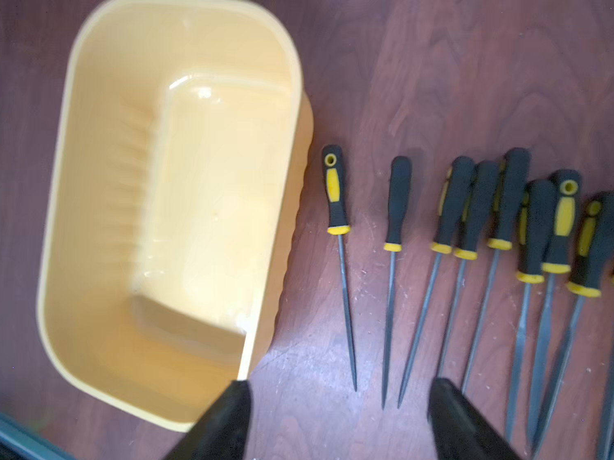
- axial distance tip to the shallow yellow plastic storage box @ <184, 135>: 17.7 centimeters
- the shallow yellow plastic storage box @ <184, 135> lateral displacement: Left by 13.3 centimeters
